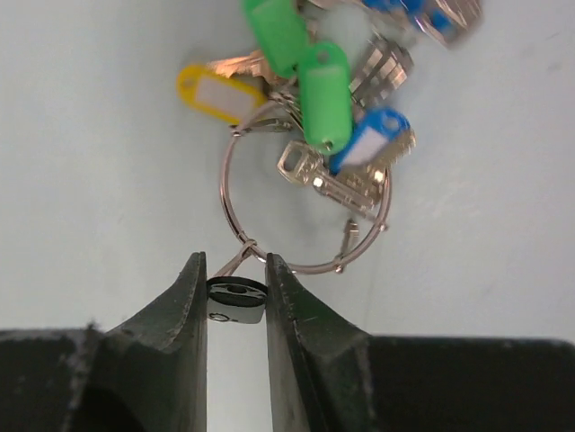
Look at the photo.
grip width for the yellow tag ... 0.8 inches
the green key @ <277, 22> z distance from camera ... 7.0 inches
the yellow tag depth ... 7.8 inches
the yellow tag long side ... 1.7 inches
